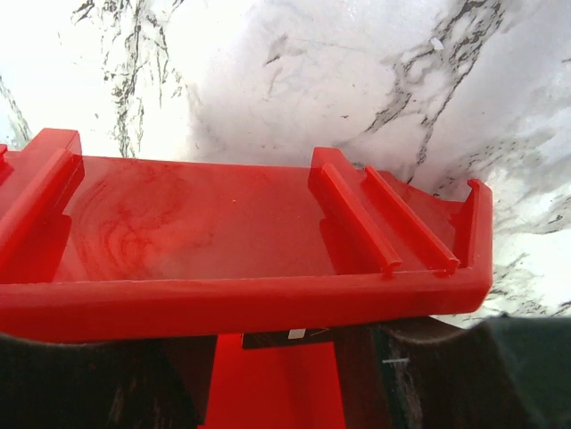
Query: What is the distance between the camera and the surface at (553, 281)?
Result: 142 millimetres
Query: Identify whichever of the surface at (477, 225) and the surface at (333, 74) lies farther from the camera.
Result: the surface at (333, 74)
Query: Which one is deeper in the image, the surface at (446, 102) or the surface at (122, 250)?
Result: the surface at (446, 102)
Query: Depth of the surface at (444, 164) from the viewer?
Result: 137 millimetres
Query: please estimate depth for the surface at (128, 323)
Result: 66 millimetres
